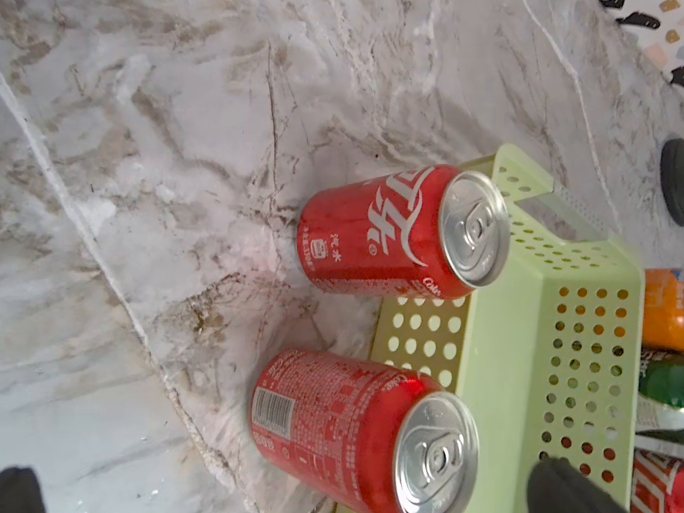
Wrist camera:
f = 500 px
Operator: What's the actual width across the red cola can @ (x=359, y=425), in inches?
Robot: I'd say 2.6 inches.
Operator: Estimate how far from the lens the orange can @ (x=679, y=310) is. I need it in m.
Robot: It's roughly 0.390 metres from the lens.
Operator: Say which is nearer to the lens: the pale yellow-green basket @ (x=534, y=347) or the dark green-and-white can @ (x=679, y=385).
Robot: Pretty sure it's the dark green-and-white can.
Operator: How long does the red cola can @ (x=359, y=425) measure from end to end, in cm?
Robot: It comes to about 11.8 centimetres.
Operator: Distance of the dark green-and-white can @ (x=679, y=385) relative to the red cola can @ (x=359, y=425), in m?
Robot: Best guess: 0.305 metres.
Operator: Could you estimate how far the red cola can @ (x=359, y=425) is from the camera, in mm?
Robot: I'd estimate 228 millimetres.
